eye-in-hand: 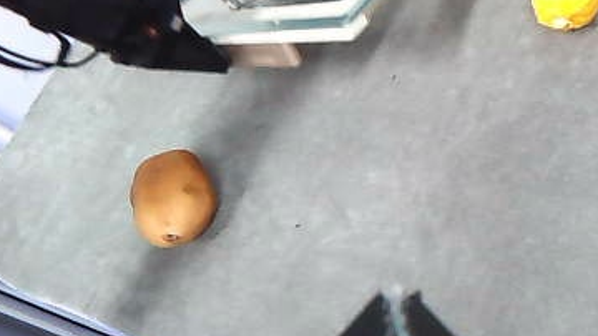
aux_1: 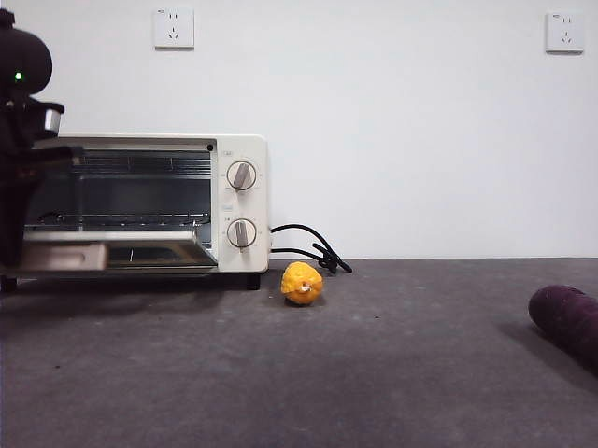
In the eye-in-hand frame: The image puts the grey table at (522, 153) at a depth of 18.7 inches.
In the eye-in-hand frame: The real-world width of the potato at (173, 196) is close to 2.5 inches.
